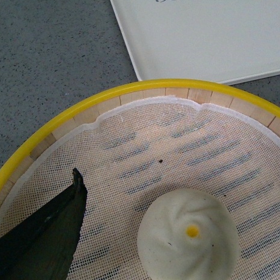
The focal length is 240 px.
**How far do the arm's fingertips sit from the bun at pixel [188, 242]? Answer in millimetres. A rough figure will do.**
36 mm

